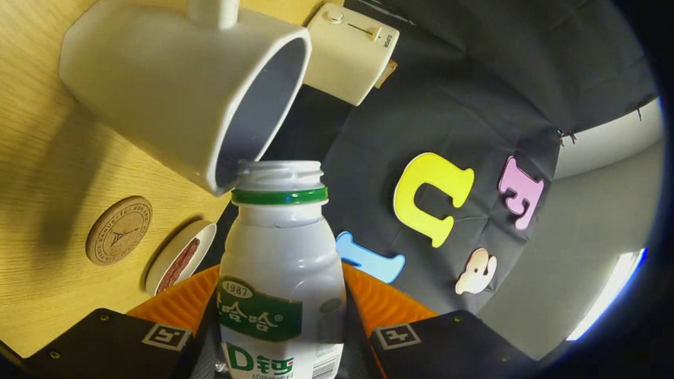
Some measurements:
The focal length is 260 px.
How far away from the viewer does pixel 296,347 sit? Measure in mm. Tell me briefly. Pixel 296,347 has a depth from the camera of 88 millimeters.
How far away from the viewer does the white cup at 176,81 sit? Measure in mm. Tell me briefly. The white cup at 176,81 has a depth from the camera of 56 millimeters.
How far away from the viewer does the bottle at 279,297 sit? Measure in mm. Tell me briefly. The bottle at 279,297 has a depth from the camera of 87 millimeters.
How far away from the viewer does pixel 292,256 sit? Measure in mm. Tell me briefly. Pixel 292,256 has a depth from the camera of 91 millimeters.
How far away from the viewer does pixel 218,246 sit? Measure in mm. Tell me briefly. Pixel 218,246 has a depth from the camera of 712 millimeters.
How far away from the viewer does pixel 450,170 sit? Measure in mm. Tell me briefly. Pixel 450,170 has a depth from the camera of 787 millimeters.
